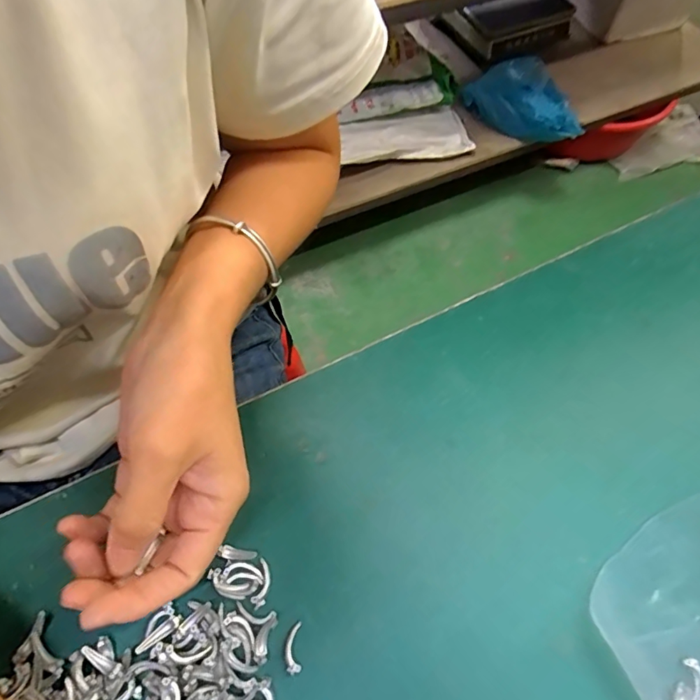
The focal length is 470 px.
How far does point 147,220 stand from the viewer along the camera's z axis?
21.7cm

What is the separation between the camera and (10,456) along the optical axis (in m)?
0.335

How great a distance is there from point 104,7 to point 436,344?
0.223 metres

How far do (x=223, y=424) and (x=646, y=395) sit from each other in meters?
0.256

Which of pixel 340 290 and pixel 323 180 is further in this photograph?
pixel 340 290

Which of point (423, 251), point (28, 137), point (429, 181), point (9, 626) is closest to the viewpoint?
point (28, 137)

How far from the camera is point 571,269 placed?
32.5 cm

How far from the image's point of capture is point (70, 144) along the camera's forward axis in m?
0.176

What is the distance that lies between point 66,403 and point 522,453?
0.962 ft

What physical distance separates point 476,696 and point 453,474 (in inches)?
3.99

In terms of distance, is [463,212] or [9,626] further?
[463,212]

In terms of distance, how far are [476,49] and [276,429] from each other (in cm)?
135.4

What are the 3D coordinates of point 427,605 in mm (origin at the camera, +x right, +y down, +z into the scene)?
(38, 125, 232)

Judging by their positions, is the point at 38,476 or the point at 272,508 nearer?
the point at 272,508

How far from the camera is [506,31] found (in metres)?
1.231

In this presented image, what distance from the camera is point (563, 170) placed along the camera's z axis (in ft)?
4.446

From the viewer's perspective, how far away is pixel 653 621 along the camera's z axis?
9.06 inches

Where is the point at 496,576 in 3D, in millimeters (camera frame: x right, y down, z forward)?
(74, 114, 239)

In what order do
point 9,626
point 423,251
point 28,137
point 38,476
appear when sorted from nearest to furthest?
point 28,137, point 9,626, point 38,476, point 423,251

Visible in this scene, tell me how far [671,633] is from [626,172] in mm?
1436

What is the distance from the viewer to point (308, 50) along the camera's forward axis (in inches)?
9.45

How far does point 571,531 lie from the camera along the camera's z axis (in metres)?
0.249

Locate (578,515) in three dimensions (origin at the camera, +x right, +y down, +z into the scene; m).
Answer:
(0.122, 0.088, 0.254)
